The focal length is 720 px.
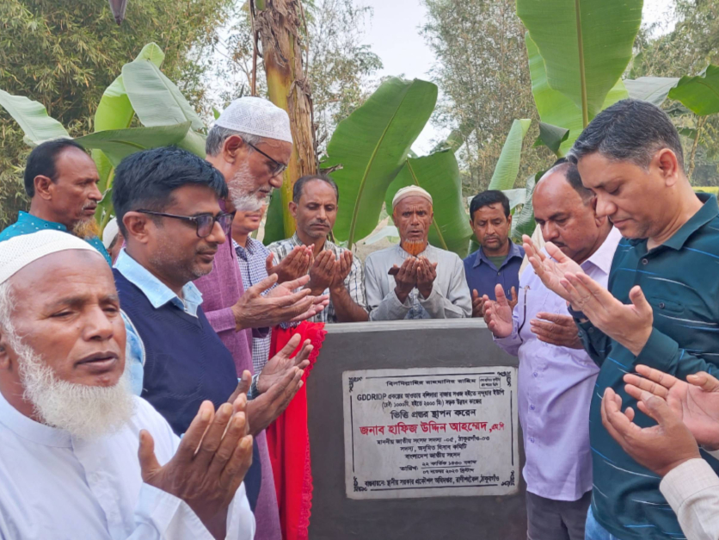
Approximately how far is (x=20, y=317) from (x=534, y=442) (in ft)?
6.87

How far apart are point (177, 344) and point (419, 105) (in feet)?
10.9

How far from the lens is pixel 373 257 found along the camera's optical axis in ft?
15.7

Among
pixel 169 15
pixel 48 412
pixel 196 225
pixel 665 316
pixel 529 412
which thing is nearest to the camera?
pixel 48 412

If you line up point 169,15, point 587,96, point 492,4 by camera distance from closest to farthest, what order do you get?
point 587,96 → point 169,15 → point 492,4

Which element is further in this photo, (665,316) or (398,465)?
(398,465)

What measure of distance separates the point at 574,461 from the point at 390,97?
3.08 metres

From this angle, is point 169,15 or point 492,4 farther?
point 492,4

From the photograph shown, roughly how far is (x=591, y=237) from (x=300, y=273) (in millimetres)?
1387

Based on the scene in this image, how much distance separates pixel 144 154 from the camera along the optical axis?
102 inches

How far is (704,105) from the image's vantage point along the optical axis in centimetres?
566

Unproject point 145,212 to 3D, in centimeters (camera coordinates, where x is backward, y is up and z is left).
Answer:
(-251, 20, 72)

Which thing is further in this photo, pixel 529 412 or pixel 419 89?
pixel 419 89

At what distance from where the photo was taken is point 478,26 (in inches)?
756

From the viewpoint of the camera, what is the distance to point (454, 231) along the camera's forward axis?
6.02 metres

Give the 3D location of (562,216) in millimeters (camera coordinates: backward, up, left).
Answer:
(-2934, 220, -836)

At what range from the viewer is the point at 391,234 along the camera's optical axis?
814 cm

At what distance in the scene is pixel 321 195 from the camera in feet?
14.3

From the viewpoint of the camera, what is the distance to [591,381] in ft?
9.49

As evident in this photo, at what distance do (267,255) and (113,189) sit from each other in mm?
1534

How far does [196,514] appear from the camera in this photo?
162 cm

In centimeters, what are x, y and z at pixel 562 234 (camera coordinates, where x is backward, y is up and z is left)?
(-296, 15, -85)

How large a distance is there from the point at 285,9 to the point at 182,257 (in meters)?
3.22
